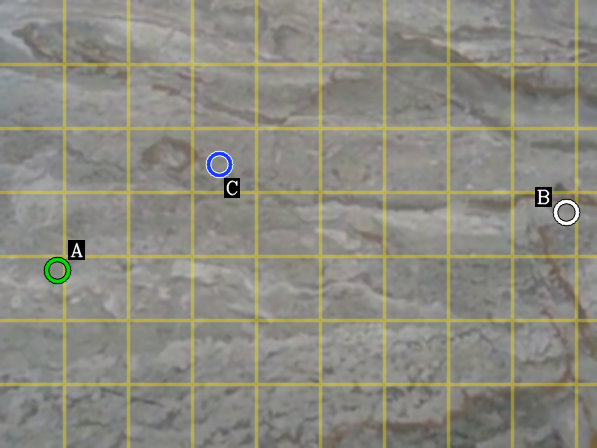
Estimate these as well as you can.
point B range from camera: 19.1 cm
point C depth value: 18.9 cm
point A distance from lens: 16.6 cm
